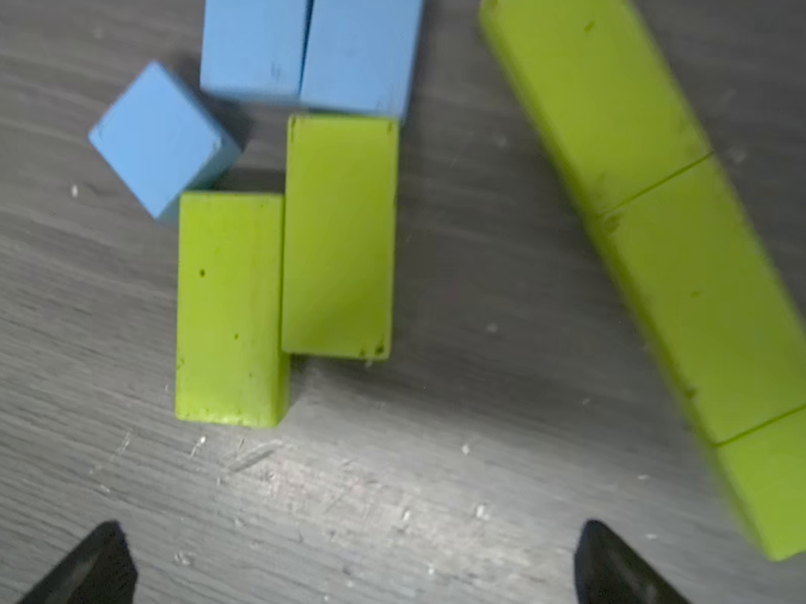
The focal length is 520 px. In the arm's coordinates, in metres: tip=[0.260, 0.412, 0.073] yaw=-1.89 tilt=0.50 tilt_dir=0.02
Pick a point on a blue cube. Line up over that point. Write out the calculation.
Blue cube: at (165, 139)
Going straight down, the gripper lands at: (401, 439)
Error right in the picture ~ -0.064 m
Error up in the picture ~ 0.080 m
Picture right, in the arm's axes = (cos(yaw), sin(yaw)) = (cos(-1.89), sin(-1.89)) = (-0.314, -0.949)
Picture up, in the arm's axes = (-sin(yaw), cos(yaw)) = (0.949, -0.314)
Move = error right * picture right + error up * picture up = -0.064 * (-0.314, -0.949) + 0.080 * (0.949, -0.314) = (0.096, 0.036) m
Goal = tip + move = (0.260, 0.412) + (0.096, 0.036) = (0.356, 0.448) m
Length of the move = sqrt(0.096**2 + 0.036**2) = 0.103 m
Lined up to begin with (within 0.02 m)? 0.103 >= 0.02, so no
